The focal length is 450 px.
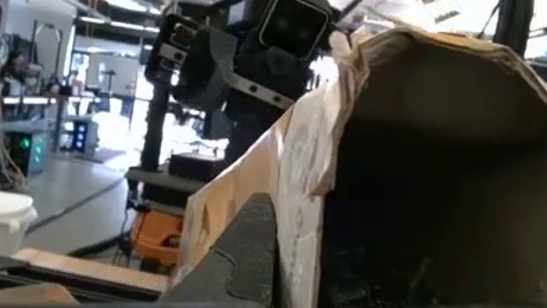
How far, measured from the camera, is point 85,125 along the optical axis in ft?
16.346

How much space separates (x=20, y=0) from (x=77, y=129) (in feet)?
5.140

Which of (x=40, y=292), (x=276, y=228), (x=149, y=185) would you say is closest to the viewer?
(x=276, y=228)

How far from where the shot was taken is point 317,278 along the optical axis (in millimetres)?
70

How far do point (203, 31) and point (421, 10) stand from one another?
5066mm

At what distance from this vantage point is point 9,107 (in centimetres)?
415.1

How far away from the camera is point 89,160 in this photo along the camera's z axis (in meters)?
5.117

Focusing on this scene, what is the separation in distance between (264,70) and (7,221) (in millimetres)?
1681

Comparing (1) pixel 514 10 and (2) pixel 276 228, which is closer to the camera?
(2) pixel 276 228

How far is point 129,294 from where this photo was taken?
71.4cm

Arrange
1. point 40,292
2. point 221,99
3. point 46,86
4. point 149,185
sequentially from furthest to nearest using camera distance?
point 46,86 → point 149,185 → point 40,292 → point 221,99

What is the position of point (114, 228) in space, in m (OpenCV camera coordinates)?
(-1.228, 0.572, 3.369)

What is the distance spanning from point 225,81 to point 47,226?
324.0 cm

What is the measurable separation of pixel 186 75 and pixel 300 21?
0.328ft

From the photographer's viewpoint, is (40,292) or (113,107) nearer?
(40,292)

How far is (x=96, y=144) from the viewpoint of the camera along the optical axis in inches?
198.41

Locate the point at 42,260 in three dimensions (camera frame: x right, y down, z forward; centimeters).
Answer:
(-41.5, 19.1, 77.1)

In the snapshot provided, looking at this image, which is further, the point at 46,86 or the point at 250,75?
the point at 46,86

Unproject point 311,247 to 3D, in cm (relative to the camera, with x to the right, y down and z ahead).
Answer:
(0.6, 1.5, 7.5)

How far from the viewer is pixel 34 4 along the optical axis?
15.579ft

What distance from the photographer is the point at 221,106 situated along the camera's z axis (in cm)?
32.9

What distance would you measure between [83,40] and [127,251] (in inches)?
121.40

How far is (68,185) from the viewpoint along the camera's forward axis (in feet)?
13.731
